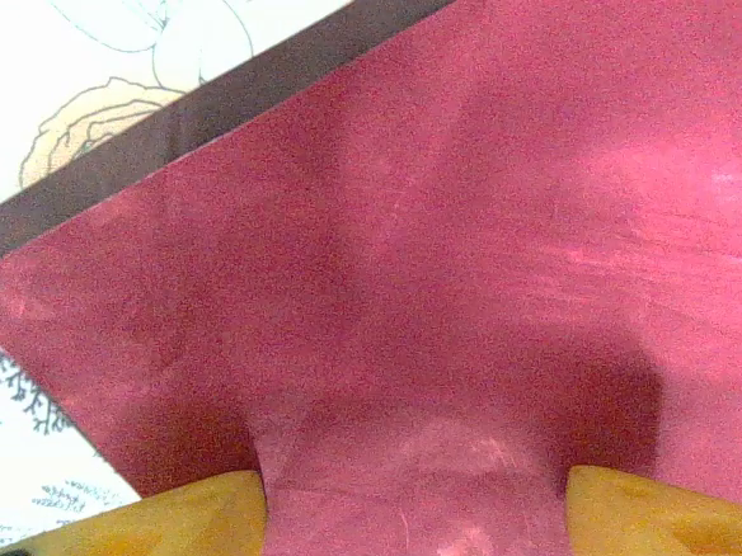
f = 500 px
**Question:** Relative to my fingertips, how far to the side is the dark red paper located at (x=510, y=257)?
**Answer:** Right by 0.6 inches

**Question:** What is the distance between the camera and the dark red paper?
**Answer:** 3.4 inches

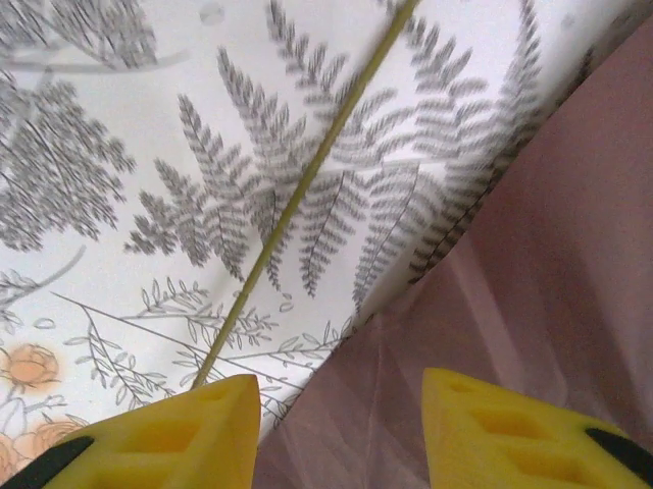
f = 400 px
**Question:** Relative to my fingertips, how far to the side is the fern-printed worktop cloth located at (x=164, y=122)?
**Answer:** Left by 2.1 inches

**Question:** What is the distance between the camera and the fern-printed worktop cloth?
**Answer:** 4.8 inches

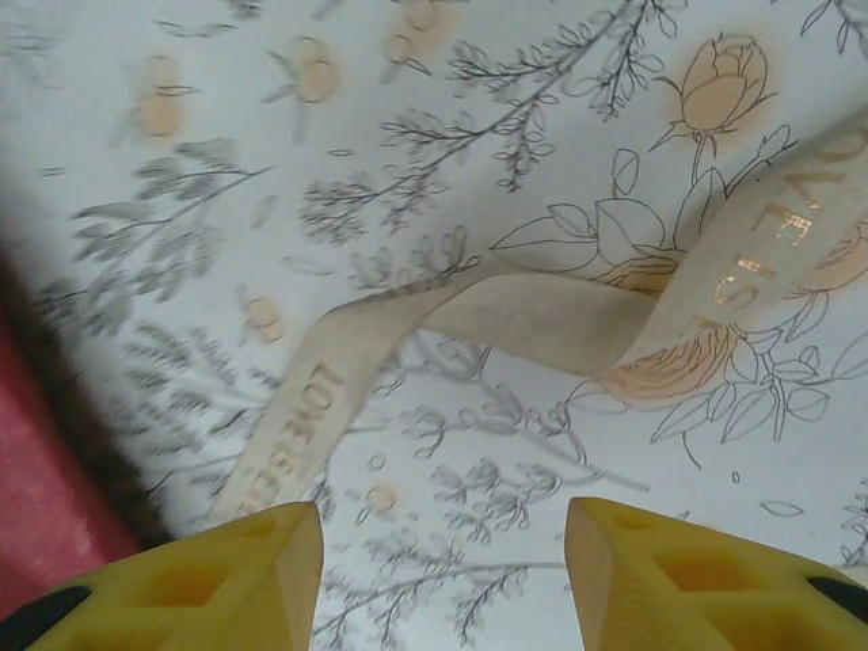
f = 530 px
**Question:** Relative to my fingertips, how far to the side is the narrow beige ribbon located at (x=779, y=224)?
**Answer:** Right by 2.9 inches

**Question:** What is the distance between the camera and the narrow beige ribbon located at (x=779, y=224)?
**Answer:** 4.5 inches

